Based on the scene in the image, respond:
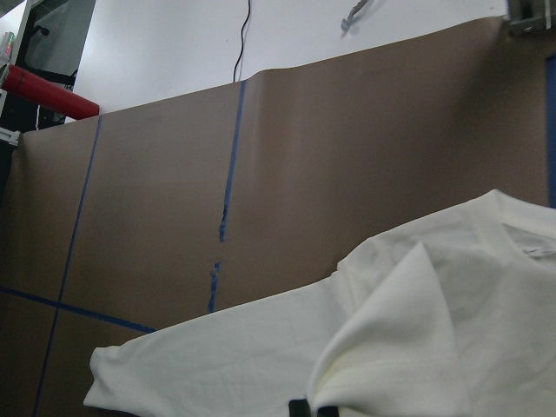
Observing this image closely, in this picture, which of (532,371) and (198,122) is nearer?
(532,371)

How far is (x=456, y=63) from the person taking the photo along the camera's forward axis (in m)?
0.436

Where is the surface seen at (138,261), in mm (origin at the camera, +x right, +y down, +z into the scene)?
(-235, 92, 673)

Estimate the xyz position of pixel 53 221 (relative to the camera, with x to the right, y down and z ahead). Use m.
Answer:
(-0.491, 0.030, 0.873)

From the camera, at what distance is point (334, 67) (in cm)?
53.1

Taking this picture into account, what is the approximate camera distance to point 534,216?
1.189 ft

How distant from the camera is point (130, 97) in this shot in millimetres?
912

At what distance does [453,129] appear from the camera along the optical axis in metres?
0.423

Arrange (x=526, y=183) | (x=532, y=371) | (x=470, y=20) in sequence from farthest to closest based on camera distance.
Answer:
(x=470, y=20) > (x=526, y=183) > (x=532, y=371)

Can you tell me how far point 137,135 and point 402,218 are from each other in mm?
539

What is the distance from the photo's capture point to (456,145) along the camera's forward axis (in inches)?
16.43

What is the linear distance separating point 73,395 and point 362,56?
2.350ft

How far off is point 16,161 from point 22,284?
36.4 centimetres

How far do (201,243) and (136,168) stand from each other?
23.8 centimetres

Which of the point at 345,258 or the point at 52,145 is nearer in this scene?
the point at 345,258

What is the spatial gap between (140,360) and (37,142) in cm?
68.7

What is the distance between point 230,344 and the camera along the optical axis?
0.523 meters

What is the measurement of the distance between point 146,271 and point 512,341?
519 mm

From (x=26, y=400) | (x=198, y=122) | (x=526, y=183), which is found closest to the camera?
(x=526, y=183)

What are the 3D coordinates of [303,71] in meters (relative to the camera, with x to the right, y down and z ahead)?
(0.034, -0.188, 0.559)

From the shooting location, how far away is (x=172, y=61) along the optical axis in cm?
84.9

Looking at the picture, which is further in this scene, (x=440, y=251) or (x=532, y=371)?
(x=440, y=251)

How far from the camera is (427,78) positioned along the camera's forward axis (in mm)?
452
